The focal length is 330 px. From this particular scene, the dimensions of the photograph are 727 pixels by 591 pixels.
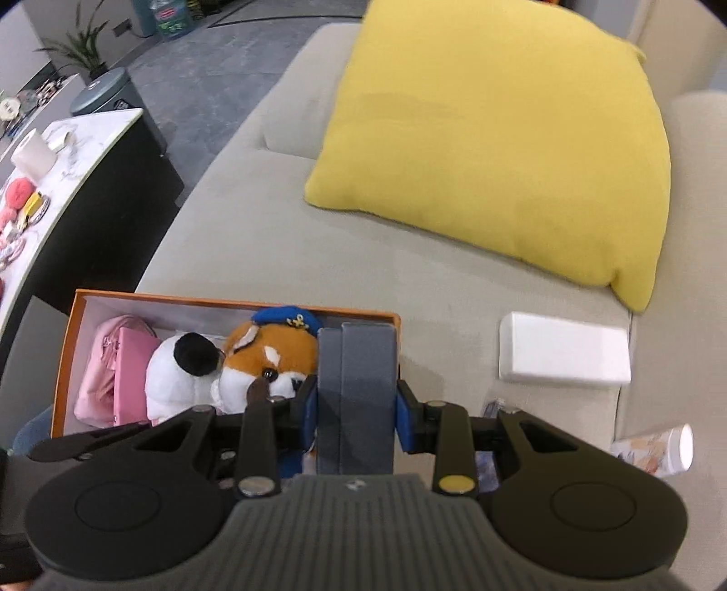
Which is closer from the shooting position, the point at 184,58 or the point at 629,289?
the point at 629,289

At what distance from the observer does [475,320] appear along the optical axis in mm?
333

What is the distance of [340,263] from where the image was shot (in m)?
0.36

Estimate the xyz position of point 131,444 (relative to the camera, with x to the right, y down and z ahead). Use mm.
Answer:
(-54, 33, 63)

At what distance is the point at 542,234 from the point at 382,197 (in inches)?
7.33

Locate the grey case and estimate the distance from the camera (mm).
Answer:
(359, 387), 122 mm

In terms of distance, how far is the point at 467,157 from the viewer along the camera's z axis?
33.3 centimetres

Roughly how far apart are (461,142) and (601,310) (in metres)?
0.25

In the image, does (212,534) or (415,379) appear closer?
(212,534)

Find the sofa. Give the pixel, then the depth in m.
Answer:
(255, 227), 0.387 m

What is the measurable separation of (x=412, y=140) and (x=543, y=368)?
0.916ft

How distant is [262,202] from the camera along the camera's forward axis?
404 mm

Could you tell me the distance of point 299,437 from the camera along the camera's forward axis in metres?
0.09

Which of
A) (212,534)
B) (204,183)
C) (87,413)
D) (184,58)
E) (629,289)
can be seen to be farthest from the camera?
(184,58)

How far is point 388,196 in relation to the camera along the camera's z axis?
0.37m

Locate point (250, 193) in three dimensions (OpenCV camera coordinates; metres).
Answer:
(-0.140, -0.148, 0.413)

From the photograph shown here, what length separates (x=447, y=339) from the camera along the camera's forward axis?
328mm

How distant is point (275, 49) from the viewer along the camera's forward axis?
133.9 cm

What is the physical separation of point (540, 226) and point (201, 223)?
407 mm
